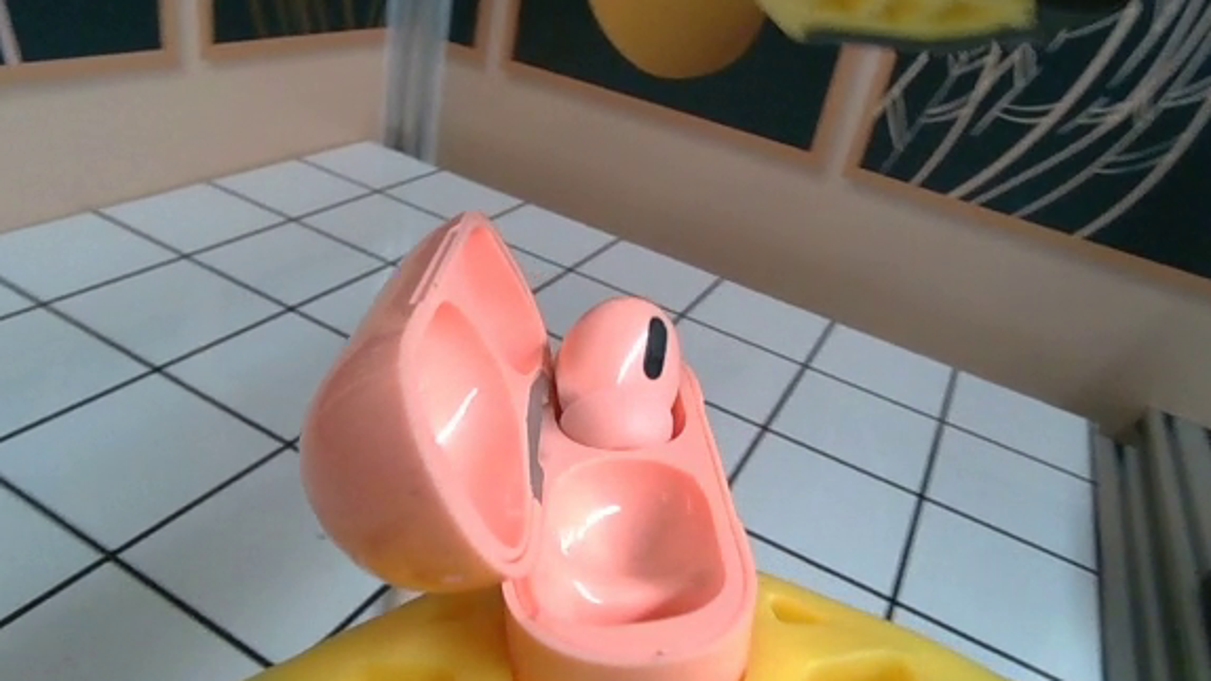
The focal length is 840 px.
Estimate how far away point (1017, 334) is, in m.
0.684
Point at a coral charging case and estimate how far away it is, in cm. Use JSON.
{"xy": [446, 479], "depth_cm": 6.3}
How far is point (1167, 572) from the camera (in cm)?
48.6
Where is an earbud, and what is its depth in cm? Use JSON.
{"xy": [619, 365], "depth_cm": 9.1}
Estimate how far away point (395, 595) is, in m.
0.360
